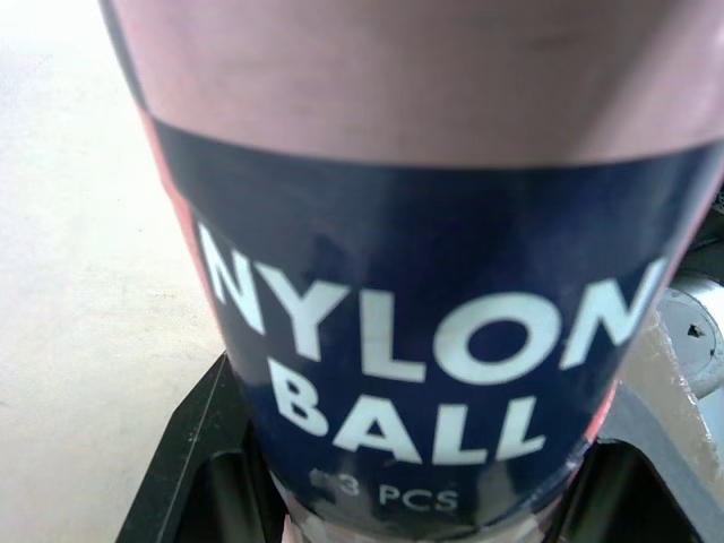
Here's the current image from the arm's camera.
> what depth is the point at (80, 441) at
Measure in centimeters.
Roughly 10.8 cm from the viewpoint.
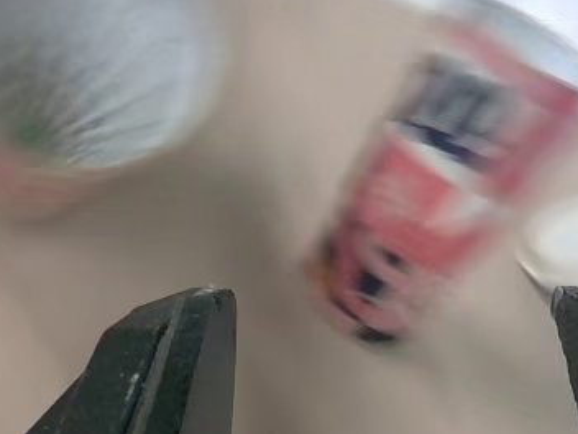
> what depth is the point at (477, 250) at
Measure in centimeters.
Roughly 26.8 cm from the viewpoint.
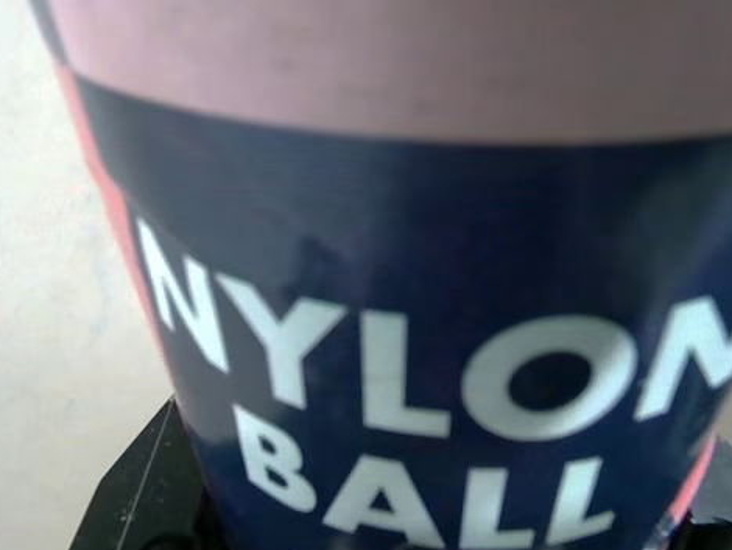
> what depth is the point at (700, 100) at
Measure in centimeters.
Roughly 3.9 cm from the viewpoint.
